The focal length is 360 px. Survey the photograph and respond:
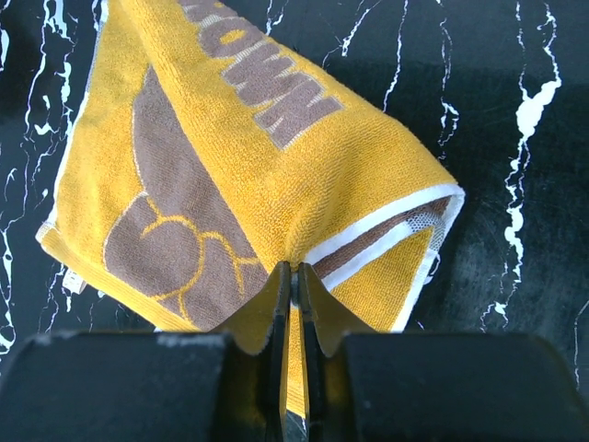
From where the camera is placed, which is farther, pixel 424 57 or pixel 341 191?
pixel 424 57

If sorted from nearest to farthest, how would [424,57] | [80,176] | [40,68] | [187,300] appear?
[424,57] → [187,300] → [80,176] → [40,68]

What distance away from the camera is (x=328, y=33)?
0.660 feet

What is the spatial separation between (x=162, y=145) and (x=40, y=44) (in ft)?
0.48

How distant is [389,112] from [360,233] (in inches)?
3.01

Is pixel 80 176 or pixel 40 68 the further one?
pixel 40 68

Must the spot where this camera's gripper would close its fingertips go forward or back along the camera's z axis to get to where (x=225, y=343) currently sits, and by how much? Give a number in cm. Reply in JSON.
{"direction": "back", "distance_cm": 11.2}

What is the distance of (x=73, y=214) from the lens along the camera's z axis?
243 mm

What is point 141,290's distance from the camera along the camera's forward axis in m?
0.23

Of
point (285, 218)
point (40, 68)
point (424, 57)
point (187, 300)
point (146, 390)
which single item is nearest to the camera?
point (146, 390)

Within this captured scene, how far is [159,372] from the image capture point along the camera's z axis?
3.2 centimetres

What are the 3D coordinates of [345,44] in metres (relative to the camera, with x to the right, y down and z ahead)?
(0.026, -0.100, 0.198)

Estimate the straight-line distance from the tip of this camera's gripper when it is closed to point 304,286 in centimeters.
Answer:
3.3

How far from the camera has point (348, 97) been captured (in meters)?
0.17

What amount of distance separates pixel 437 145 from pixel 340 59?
0.07m

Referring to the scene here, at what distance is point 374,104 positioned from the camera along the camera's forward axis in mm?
195

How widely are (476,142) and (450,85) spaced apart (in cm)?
3.2

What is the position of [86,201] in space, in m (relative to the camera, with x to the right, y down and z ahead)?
(-0.142, -0.016, 0.240)

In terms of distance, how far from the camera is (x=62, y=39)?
26.1 centimetres

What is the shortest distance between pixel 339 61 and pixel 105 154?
161 mm

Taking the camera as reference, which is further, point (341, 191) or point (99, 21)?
point (99, 21)

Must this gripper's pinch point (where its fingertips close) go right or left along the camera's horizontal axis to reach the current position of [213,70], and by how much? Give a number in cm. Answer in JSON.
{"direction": "left", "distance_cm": 4.1}

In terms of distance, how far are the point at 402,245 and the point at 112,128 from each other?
197 mm

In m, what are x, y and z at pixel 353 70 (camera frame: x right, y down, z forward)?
(0.031, -0.085, 0.198)

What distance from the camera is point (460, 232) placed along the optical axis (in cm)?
18.4

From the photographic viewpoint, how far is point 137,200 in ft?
0.76

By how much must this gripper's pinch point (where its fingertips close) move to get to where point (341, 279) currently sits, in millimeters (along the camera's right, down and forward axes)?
(22, 6, 21)
